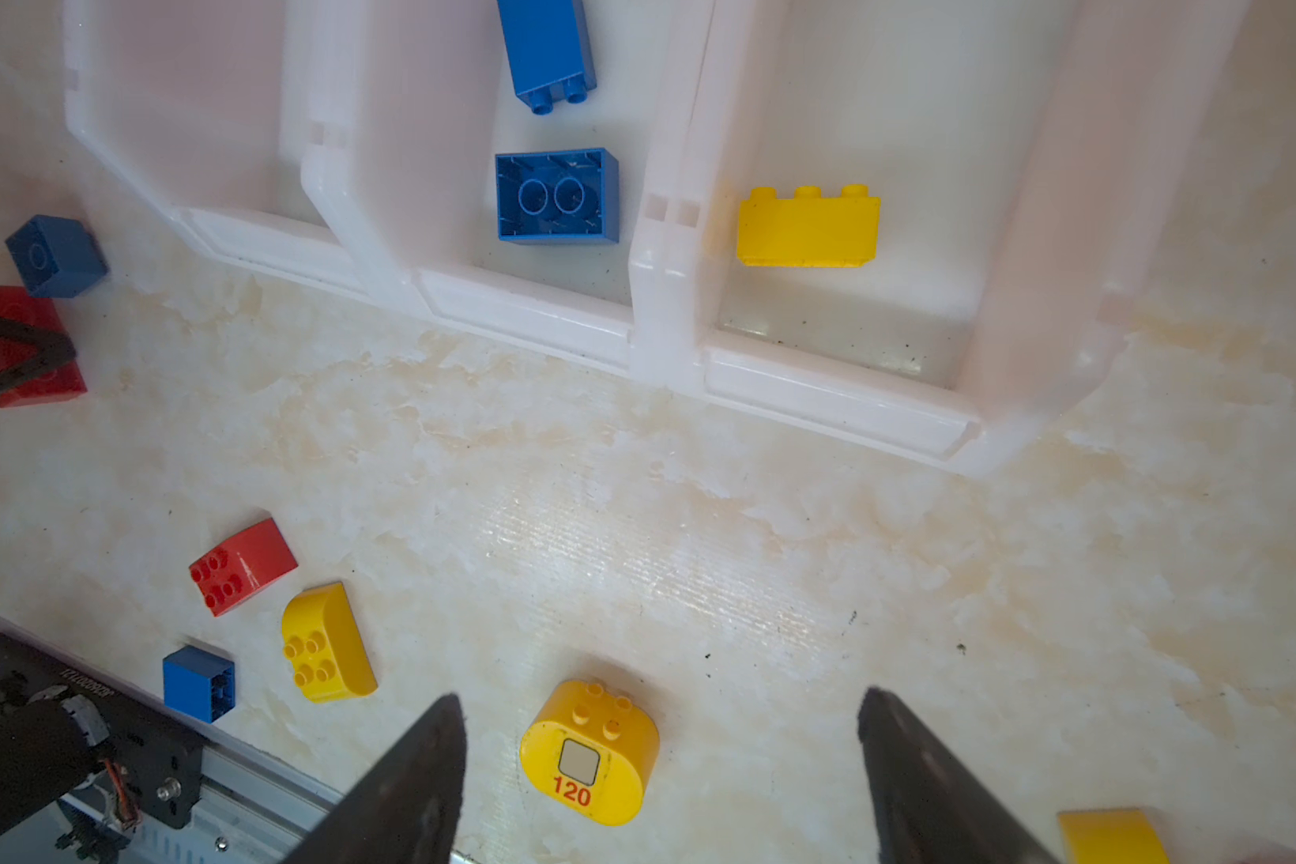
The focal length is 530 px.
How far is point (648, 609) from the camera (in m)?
0.264
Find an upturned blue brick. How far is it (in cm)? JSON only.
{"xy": [557, 195], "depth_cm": 21.6}
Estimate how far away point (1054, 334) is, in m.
0.146
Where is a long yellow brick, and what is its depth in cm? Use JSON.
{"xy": [808, 227], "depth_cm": 18.6}
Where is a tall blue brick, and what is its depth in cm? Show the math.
Location: (545, 41)
Endpoints: (506, 49), (587, 33)
Apparent span = √((587 - 506)² + (49 - 33)²) = 83 px
Real span ≈ 3.4 cm
Depth = focal length · real span / apparent span = 530 · 3.4 / 83 = 21.7 cm
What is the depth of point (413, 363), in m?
0.274
